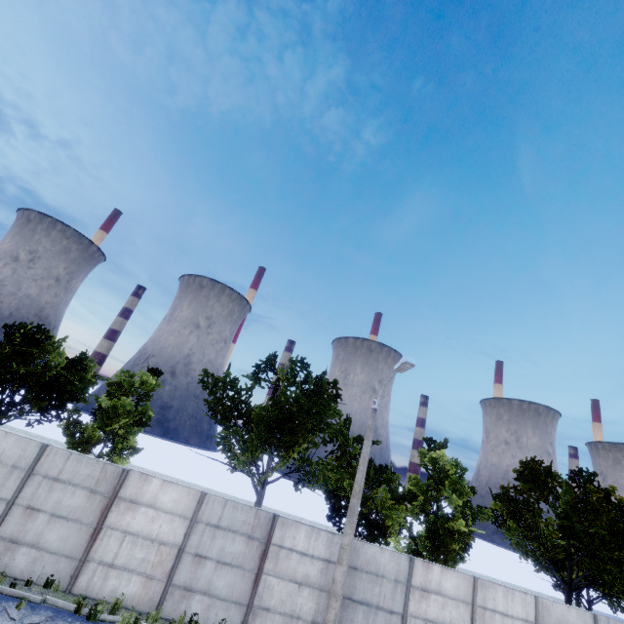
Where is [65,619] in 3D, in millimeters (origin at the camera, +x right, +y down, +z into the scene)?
(-7009, 8758, 8883)

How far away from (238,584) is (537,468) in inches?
755

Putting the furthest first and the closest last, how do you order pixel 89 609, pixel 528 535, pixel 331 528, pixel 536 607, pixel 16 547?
pixel 331 528 → pixel 528 535 → pixel 536 607 → pixel 16 547 → pixel 89 609

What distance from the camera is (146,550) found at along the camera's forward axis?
10.8 m

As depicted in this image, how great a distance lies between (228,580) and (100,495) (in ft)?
17.7

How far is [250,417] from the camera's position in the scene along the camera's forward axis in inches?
714

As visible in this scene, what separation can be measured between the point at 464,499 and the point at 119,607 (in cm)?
1487

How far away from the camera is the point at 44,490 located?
1065cm

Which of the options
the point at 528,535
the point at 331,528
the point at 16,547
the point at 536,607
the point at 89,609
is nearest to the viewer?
the point at 89,609

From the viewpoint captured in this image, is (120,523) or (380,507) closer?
(120,523)

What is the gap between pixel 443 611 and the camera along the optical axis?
1215 centimetres

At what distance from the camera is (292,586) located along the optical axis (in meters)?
11.3

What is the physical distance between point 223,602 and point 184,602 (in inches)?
50.8

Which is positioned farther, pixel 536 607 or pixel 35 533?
pixel 536 607

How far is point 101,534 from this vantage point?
35.0 feet

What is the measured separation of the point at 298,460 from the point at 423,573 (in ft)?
21.8

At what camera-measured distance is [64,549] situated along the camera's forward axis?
33.8ft

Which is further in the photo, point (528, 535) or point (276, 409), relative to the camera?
point (528, 535)

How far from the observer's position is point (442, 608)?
39.9 ft

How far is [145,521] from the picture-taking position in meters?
11.1

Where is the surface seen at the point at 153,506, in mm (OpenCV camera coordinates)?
(-5717, 7019, 11258)

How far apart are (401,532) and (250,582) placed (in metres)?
8.96

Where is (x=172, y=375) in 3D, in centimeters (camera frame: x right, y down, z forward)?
(-3585, 1636, 7994)
